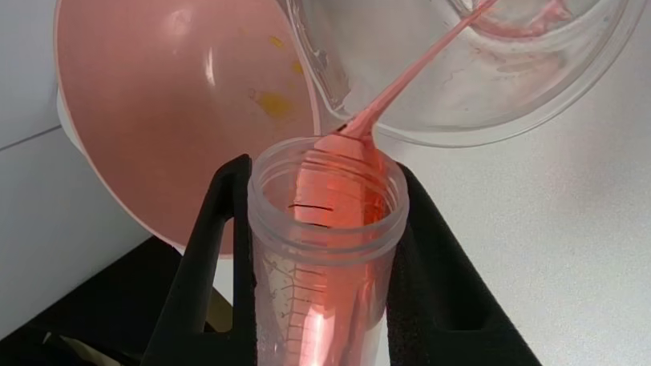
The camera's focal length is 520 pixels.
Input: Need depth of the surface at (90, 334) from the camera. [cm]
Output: The depth is 77.1 centimeters.
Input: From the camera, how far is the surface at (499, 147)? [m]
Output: 0.242 meters from the camera.
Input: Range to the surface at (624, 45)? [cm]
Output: Looks like 20.4 centimeters.
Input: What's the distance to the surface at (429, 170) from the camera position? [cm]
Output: Depth: 26.3 centimeters.
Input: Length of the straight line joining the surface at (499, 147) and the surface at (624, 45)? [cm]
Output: Roughly 6.1 centimeters in a straight line.
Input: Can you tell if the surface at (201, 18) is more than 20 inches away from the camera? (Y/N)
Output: N
